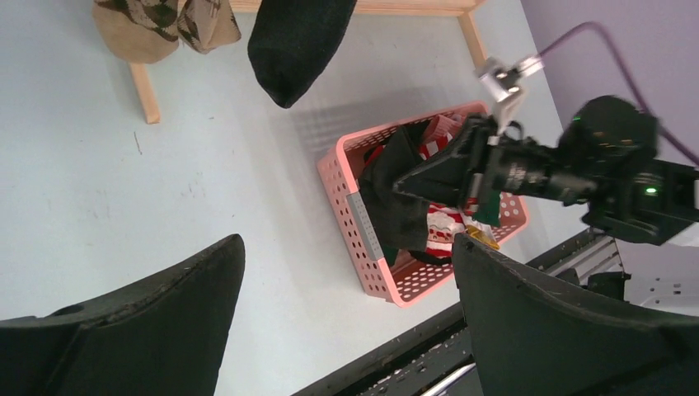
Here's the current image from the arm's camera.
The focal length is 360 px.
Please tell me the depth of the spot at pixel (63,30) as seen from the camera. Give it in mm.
about 357 millimetres
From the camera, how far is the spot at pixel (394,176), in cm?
about 43.6 centimetres
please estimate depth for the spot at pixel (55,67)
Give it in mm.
about 348 millimetres
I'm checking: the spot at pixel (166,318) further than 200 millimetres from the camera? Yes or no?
no
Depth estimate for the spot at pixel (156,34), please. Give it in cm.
about 34.6 centimetres
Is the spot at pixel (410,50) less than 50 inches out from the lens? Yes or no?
yes
